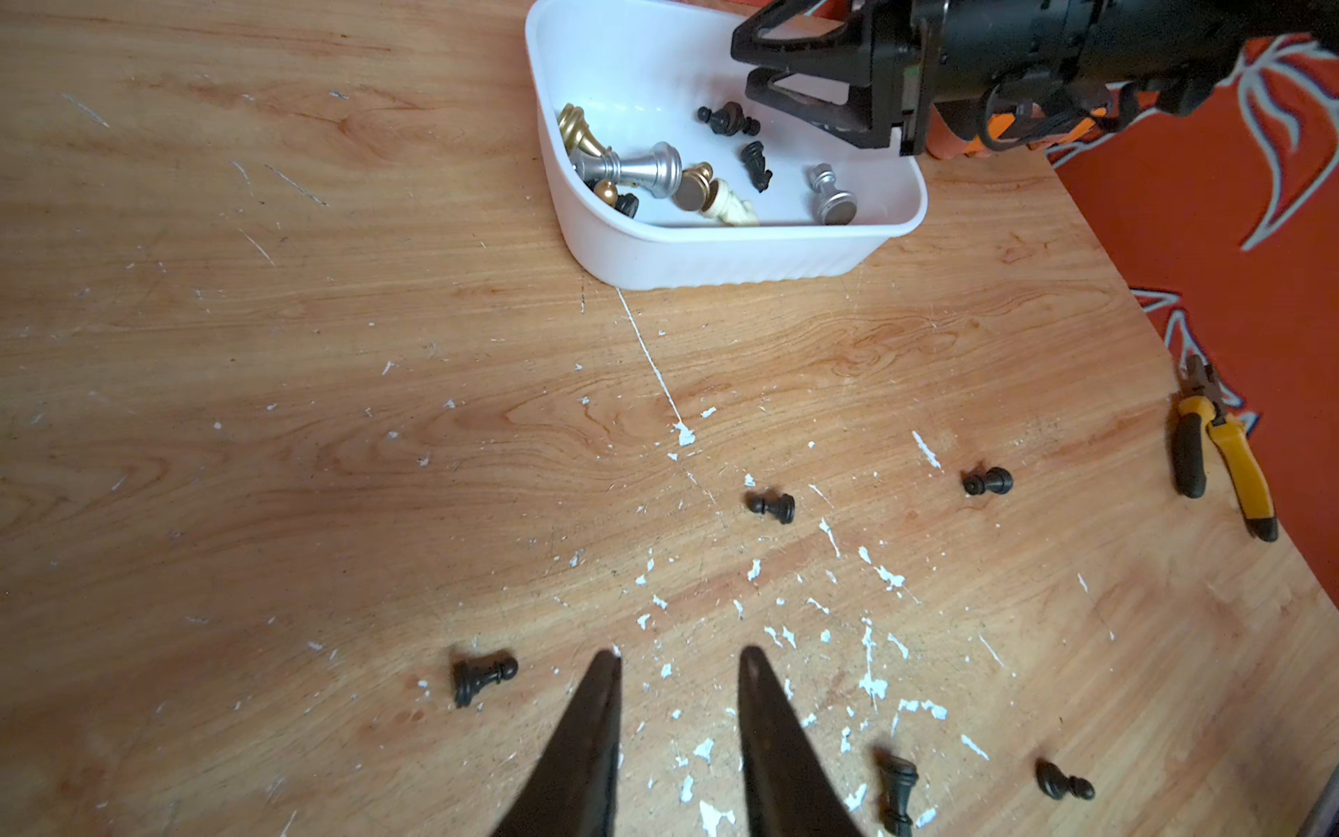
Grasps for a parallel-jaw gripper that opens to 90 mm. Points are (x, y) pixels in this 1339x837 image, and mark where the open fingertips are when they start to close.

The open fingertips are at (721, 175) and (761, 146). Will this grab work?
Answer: Yes

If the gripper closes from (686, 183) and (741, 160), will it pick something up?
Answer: No

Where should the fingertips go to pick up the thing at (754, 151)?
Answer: [[736, 195], [766, 150]]

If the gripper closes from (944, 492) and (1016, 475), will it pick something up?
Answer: Yes

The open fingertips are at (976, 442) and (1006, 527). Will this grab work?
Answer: Yes

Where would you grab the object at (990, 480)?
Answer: [[973, 456], [990, 512]]

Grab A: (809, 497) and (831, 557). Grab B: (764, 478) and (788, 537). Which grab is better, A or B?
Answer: B

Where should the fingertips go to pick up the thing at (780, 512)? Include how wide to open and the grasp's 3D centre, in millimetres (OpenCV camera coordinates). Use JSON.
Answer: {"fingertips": [[773, 470], [778, 550]], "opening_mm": 42, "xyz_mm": [54, 54, 260]}

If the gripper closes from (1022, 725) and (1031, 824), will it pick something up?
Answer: No

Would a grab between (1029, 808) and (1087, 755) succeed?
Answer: Yes

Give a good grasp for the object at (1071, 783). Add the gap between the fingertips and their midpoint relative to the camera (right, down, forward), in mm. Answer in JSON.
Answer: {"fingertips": [[1057, 737], [1066, 835]], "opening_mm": 42, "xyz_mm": [210, 195, 256]}

